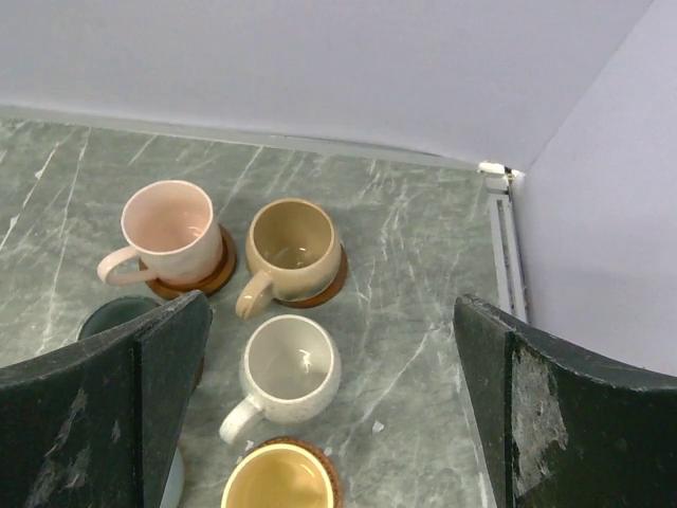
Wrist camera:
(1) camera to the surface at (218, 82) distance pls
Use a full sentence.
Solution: The camera's distance to the surface at (218, 82) comes out to 54.0 cm.
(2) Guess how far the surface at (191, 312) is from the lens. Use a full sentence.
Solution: From the lens, the surface at (191, 312) is about 13.5 cm away.
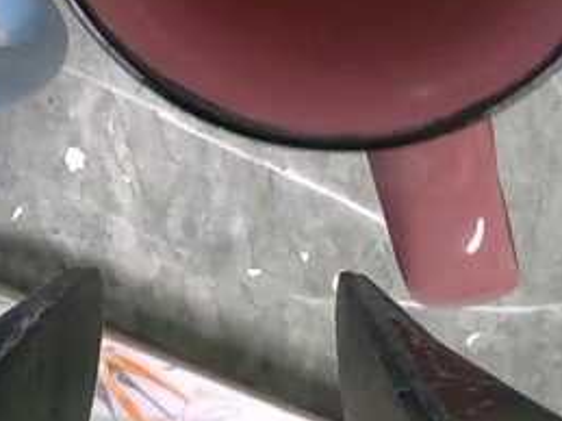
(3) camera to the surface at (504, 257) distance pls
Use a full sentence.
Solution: The camera's distance to the surface at (504, 257) comes out to 14.6 cm.
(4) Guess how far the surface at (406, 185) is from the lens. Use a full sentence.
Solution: From the lens, the surface at (406, 185) is about 13.7 cm away.
